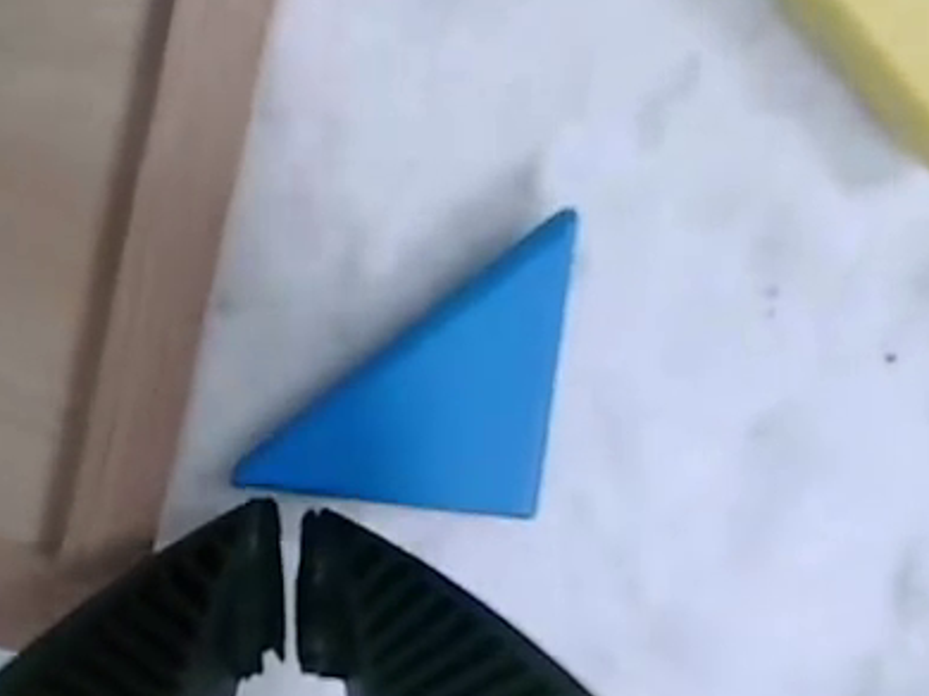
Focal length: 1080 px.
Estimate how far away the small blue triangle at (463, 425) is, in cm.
12.8
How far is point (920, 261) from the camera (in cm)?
12.8
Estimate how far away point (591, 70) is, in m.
0.127
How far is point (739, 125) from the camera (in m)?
0.126
